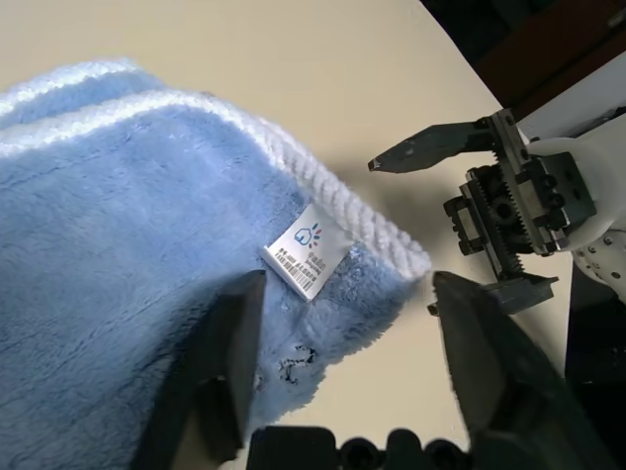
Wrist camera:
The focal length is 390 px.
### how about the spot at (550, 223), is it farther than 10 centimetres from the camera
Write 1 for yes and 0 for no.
1

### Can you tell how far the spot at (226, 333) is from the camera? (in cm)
8.7 centimetres

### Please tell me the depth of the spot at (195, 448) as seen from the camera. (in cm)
7.1 centimetres

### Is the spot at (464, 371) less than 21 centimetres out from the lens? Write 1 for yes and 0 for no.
1

